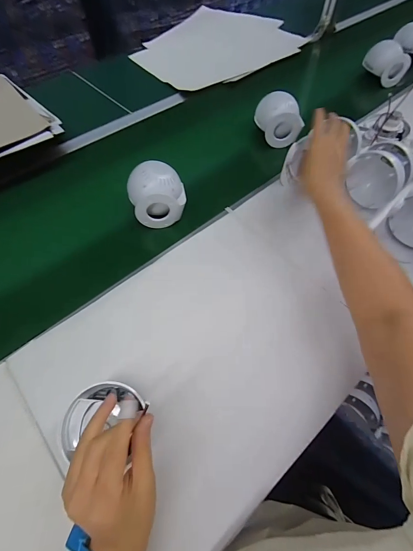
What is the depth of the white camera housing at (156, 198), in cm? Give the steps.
Opposite edges: (156, 160), (156, 229)
Physical span ≈ 13.7 cm
Span in pixels = 229 − 160 = 69 px
Focal length ≈ 280 px
Distance from the camera = focal length × physical span ÷ span in pixels = 280 × 13.7 ÷ 69 = 55.6 cm
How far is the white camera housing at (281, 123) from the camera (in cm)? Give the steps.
Opposite edges: (265, 95), (293, 142)
Physical span ≈ 13.7 cm
Span in pixels = √((293 − 265)² + (142 − 95)²) = 55 px
Distance from the camera = focal length × physical span ÷ span in pixels = 280 × 13.7 ÷ 55 = 69.7 cm
